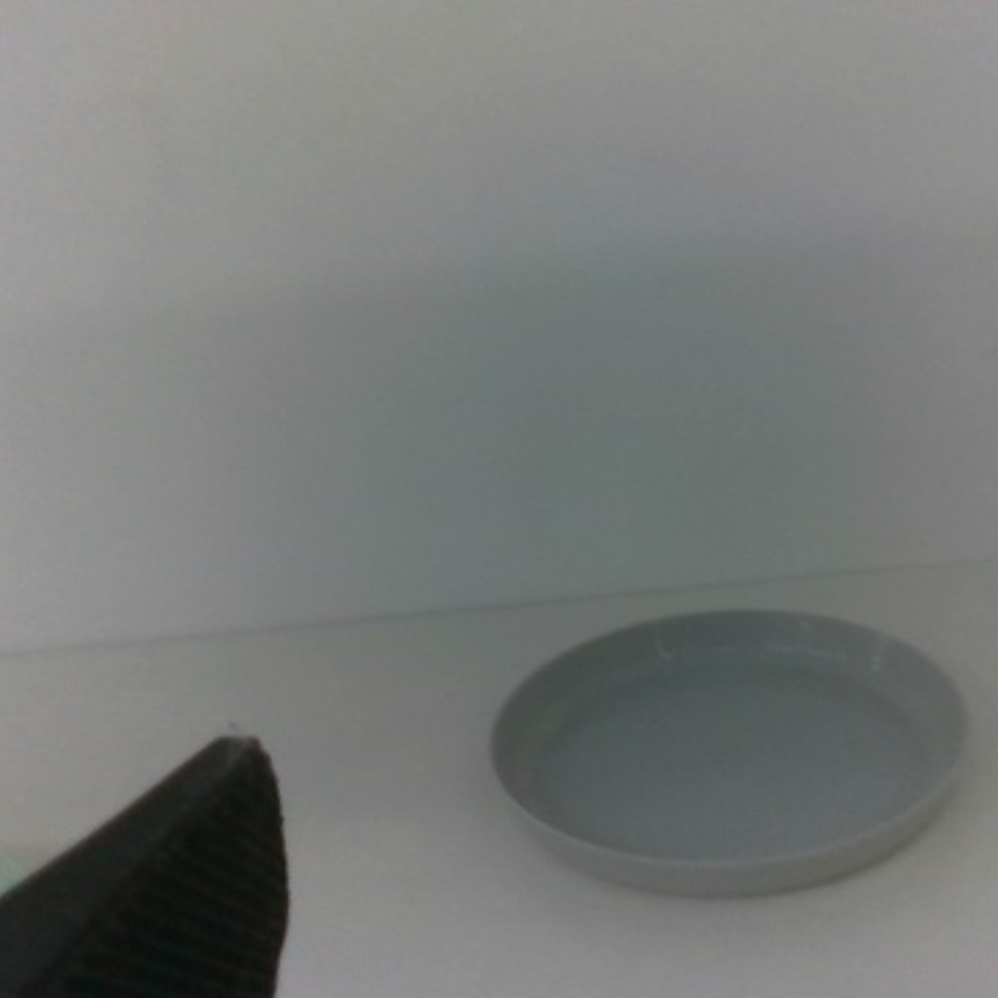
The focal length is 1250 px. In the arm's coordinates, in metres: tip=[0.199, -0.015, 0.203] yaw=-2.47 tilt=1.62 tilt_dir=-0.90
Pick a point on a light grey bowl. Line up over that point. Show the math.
Light grey bowl: at (733, 747)
Going straight down, the gripper lands: below the image
Gap right in the image ~ 0.029 m
Gap up in the image ~ 0.351 m
Image right, in the arm's axes = (cos(yaw), sin(yaw)) = (cos(-2.47), sin(-2.47)) = (-0.783, -0.622)
Image up, in the arm's axes = (-sin(yaw), cos(yaw)) = (0.622, -0.783)
Move = gap right * image right + gap up * image up = 0.029 * (-0.783, -0.622) + 0.351 * (0.622, -0.783) = (0.196, -0.293) m
Goal = tip + move = (0.199, -0.015) + (0.196, -0.293) = (0.395, -0.308) m
Distance to move = sqrt(0.196**2 + (-0.293)**2) = 0.353 m
Lined up to begin with (within 0.02 m)? 0.353 >= 0.02, so no
